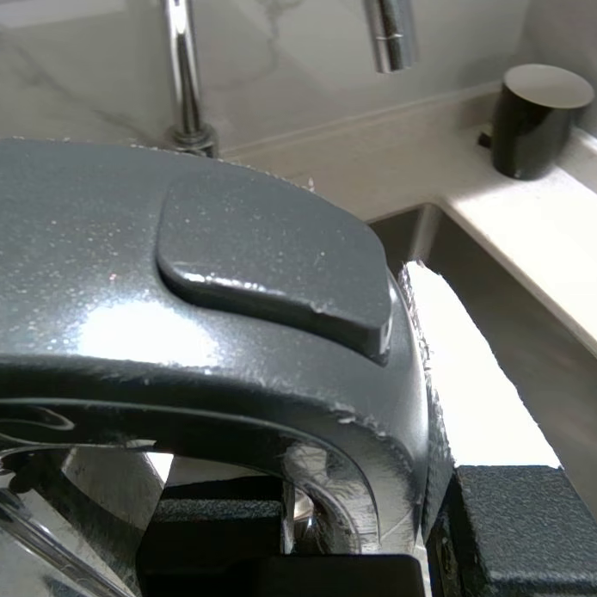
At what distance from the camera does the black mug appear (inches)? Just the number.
22.3
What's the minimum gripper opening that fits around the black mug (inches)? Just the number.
3.2
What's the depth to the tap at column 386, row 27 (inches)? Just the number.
11.6
